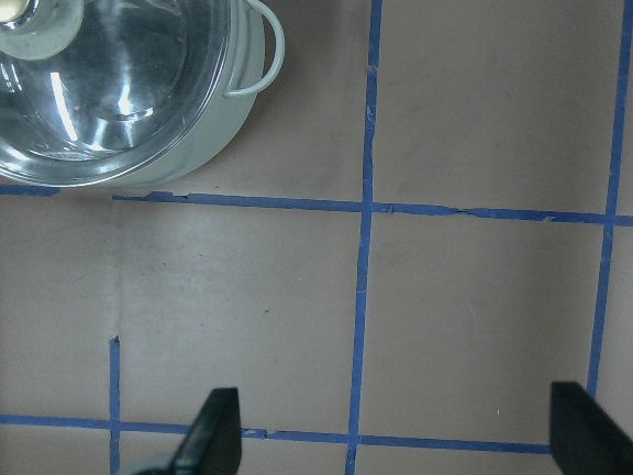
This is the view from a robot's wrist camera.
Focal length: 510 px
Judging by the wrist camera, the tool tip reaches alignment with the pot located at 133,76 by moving up.
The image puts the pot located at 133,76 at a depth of 40.3 cm.
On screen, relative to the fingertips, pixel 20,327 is higher.
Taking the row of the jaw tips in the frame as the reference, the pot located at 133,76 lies above it.
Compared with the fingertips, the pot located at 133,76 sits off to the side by 18.9 cm to the left.
